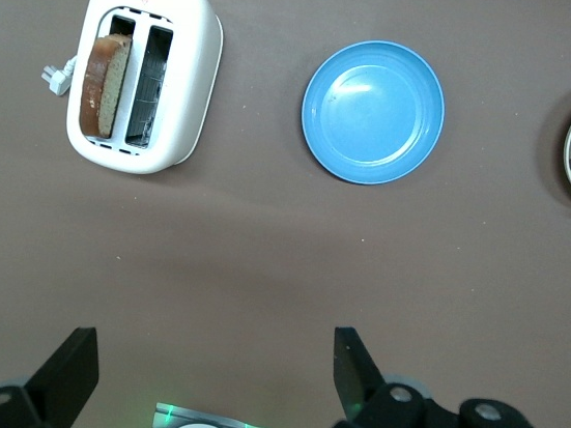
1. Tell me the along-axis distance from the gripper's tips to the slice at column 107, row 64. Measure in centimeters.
22.6
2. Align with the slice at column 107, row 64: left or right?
left
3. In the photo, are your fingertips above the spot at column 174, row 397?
yes
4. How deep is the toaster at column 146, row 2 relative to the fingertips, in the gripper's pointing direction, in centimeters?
26.8
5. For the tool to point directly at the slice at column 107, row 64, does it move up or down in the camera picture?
up
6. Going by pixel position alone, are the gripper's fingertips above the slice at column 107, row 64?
no
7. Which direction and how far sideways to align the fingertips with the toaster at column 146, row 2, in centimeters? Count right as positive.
-8.9
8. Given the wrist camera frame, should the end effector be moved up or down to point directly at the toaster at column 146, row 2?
up
